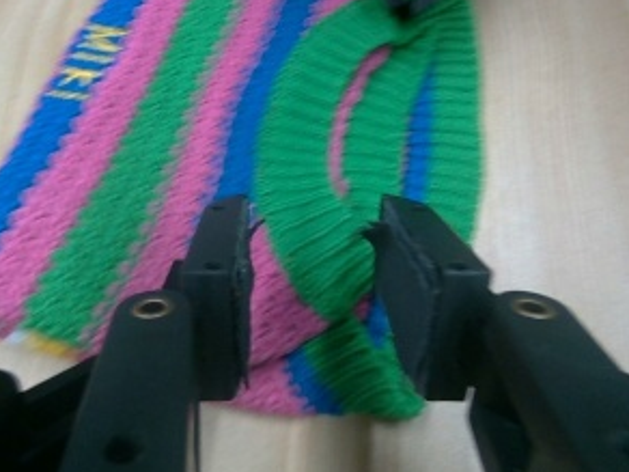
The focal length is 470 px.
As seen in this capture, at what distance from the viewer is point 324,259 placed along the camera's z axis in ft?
0.42

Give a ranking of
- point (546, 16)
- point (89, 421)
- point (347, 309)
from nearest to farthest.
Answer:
point (89, 421) < point (347, 309) < point (546, 16)

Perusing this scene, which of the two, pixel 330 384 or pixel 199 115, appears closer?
pixel 330 384

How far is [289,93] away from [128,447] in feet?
0.43

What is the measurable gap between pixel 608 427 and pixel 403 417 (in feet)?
0.25

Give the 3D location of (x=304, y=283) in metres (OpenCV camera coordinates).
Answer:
(-0.003, 0.013, 0.124)

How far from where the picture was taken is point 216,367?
80 millimetres

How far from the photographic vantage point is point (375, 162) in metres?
0.15

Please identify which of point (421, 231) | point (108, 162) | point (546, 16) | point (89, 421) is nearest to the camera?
point (89, 421)

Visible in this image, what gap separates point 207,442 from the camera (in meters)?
0.12

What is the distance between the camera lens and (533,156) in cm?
15.6

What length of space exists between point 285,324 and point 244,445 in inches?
1.29

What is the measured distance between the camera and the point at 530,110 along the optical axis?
164mm

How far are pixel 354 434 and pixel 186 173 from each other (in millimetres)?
93

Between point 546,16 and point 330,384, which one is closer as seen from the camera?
point 330,384

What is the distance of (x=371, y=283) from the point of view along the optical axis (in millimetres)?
127

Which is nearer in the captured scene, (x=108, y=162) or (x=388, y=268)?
(x=388, y=268)

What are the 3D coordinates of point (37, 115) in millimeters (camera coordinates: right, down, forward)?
(-103, -45, 166)

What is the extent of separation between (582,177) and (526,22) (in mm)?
69

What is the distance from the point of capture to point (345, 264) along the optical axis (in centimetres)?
12.7

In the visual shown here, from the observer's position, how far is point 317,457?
0.12 m

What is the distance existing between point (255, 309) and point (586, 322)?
90 mm

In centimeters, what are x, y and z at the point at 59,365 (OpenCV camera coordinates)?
(-7.2, 3.7, 12.7)
